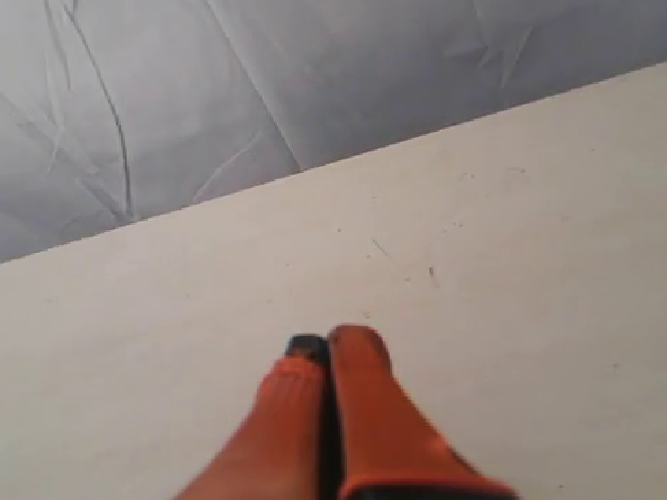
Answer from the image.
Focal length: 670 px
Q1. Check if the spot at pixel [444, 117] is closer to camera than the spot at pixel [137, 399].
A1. no

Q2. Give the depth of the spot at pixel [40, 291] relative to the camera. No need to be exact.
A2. about 0.69 metres

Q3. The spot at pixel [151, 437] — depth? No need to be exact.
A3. about 0.50 metres

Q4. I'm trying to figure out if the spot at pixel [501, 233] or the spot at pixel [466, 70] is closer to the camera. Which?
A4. the spot at pixel [501, 233]

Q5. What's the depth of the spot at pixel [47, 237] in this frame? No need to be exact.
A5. about 0.92 metres

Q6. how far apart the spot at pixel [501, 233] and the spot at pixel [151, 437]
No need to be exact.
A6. about 0.30 metres

